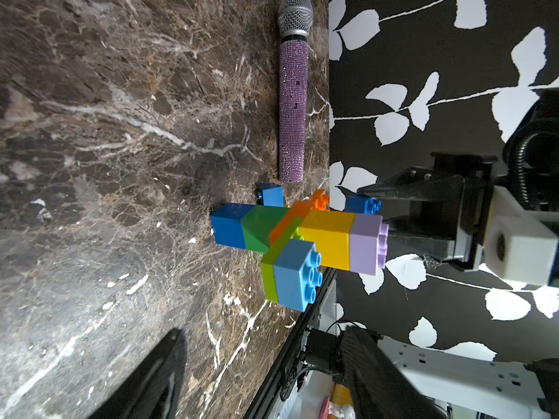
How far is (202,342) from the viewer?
239 millimetres

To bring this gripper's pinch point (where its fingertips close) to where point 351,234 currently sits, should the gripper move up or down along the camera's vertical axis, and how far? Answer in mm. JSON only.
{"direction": "up", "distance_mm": 31}

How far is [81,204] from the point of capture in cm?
13.3

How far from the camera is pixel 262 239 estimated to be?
21.3cm

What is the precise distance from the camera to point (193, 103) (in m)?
0.206

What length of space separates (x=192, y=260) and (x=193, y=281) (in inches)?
0.76

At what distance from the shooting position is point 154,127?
17.3cm

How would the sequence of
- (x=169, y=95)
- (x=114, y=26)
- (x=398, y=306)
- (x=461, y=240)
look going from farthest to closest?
(x=398, y=306) > (x=461, y=240) > (x=169, y=95) > (x=114, y=26)

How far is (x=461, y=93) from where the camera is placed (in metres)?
0.557

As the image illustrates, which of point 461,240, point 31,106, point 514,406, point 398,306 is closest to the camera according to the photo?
point 31,106

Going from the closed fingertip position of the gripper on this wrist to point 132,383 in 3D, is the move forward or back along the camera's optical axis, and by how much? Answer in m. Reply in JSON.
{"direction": "back", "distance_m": 0.031}

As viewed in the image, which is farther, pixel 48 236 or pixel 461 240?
pixel 461 240

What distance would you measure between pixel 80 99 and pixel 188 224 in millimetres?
116

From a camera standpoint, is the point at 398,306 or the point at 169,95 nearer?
the point at 169,95

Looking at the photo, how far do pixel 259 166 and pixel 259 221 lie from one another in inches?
4.58

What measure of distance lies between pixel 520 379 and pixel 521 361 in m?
0.426

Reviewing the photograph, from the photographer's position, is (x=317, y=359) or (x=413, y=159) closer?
(x=317, y=359)

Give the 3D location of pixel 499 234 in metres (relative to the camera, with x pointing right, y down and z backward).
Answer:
(0.145, 0.015, -0.168)

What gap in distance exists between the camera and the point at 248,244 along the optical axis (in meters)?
0.226

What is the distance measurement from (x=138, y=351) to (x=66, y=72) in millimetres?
183

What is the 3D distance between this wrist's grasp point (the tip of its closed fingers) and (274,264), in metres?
0.061

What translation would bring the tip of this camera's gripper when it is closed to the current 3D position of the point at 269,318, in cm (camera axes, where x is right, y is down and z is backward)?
(-1.0, 11.2, -27.6)

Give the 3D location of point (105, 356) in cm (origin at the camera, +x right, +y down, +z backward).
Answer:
(-11.8, 9.4, -15.3)

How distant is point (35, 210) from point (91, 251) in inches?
1.45

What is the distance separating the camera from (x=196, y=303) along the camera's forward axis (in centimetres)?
22.7

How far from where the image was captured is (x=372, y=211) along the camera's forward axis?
0.759ft

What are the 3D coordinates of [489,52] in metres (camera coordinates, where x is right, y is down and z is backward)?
(0.438, -0.310, -0.521)
